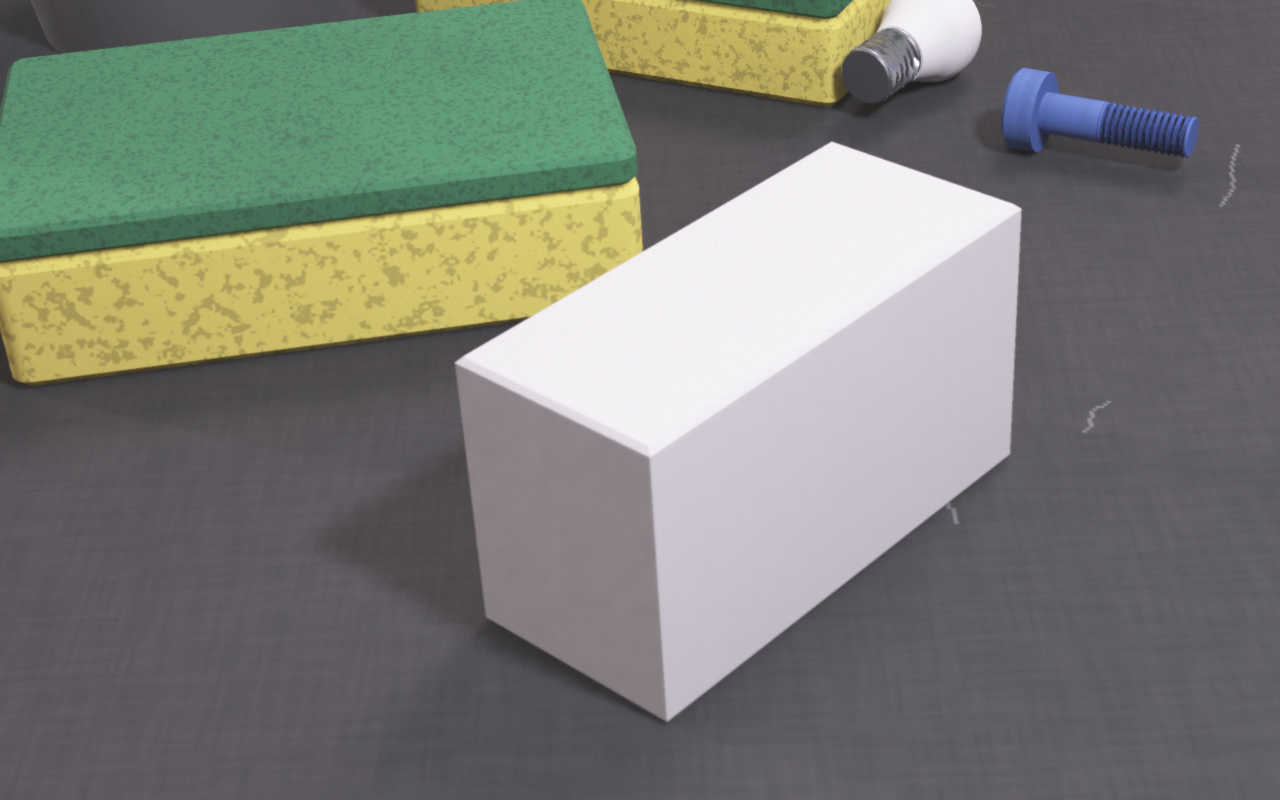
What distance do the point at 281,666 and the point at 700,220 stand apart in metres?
0.085

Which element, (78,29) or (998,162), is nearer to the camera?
(998,162)

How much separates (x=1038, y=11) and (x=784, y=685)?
227mm

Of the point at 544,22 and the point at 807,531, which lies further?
the point at 544,22

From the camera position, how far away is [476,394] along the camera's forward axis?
27.8 centimetres

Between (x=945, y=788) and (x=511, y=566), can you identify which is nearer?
(x=945, y=788)

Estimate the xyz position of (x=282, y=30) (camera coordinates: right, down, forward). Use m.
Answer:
(-0.067, -0.069, 0.404)

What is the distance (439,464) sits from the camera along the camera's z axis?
33.5 centimetres

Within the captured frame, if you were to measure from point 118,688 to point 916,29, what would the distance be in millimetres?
213

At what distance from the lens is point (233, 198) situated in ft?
1.141

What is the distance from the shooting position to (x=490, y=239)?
358 mm

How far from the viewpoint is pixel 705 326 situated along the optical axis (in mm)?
281

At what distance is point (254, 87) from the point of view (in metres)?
0.383

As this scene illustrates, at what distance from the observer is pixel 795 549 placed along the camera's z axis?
290mm

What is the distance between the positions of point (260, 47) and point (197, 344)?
0.223 feet

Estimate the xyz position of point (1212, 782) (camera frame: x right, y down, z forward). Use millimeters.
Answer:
(71, 48, 268)

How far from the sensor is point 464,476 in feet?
1.089
